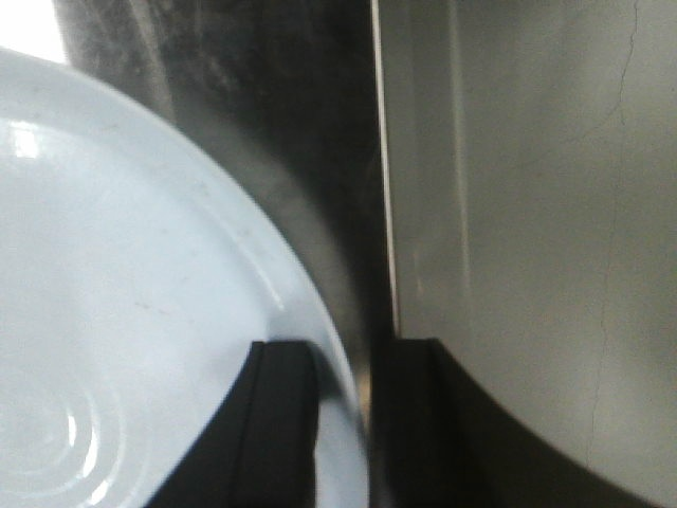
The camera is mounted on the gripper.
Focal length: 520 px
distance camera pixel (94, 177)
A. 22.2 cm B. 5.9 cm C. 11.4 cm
C
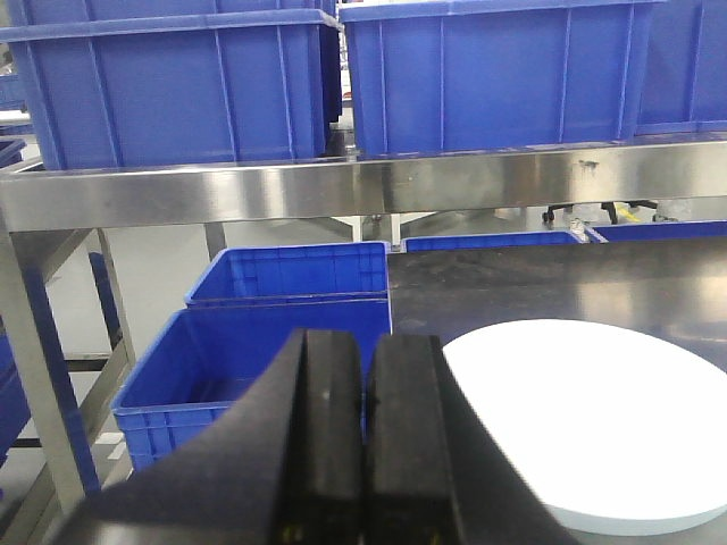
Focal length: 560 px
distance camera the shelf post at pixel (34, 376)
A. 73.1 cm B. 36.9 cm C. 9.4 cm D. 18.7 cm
A
